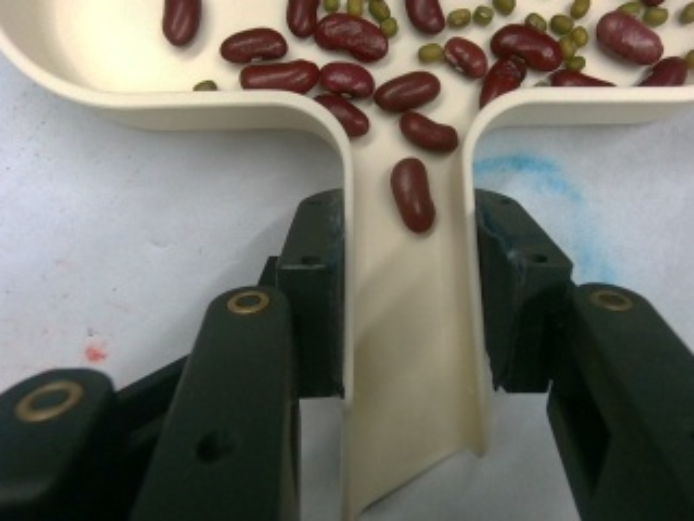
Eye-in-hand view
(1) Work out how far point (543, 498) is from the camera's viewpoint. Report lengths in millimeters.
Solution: I'd estimate 101 millimeters.
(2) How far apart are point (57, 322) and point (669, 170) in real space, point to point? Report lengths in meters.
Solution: Somewhere around 0.147 meters.
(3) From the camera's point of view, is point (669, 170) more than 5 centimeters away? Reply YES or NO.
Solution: YES.
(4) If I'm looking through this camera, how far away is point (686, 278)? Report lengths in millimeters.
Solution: It's 104 millimeters away.
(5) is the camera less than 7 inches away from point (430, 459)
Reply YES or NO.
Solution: YES.
